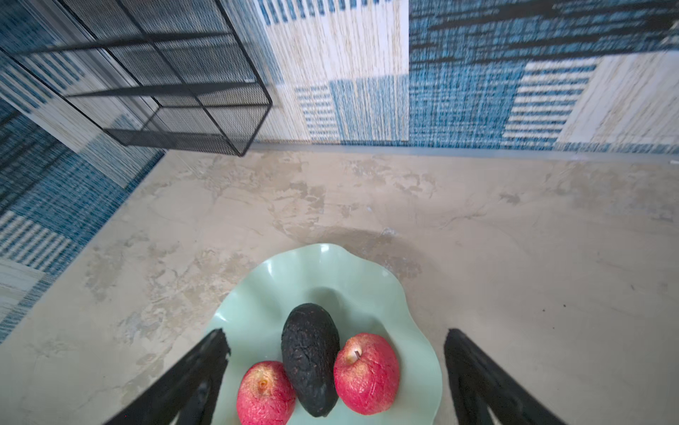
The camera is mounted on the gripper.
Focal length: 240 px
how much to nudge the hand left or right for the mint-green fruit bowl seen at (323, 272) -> About 0.012 m left, I think.
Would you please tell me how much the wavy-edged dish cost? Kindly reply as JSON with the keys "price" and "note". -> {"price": null, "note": "The price can't be told from the photo."}
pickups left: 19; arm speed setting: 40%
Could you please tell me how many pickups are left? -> 19 pickups left
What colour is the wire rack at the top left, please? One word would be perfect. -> Black
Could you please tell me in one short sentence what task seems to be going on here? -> The gripper seems to be reaching toward a dish of fruit, perhaps to pick up a piece or put one down.
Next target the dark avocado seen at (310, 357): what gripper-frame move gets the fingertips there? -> It needs 0.021 m left, 0.123 m down and 0.077 m forward.
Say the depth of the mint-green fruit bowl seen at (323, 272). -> 0.276 m from the camera.
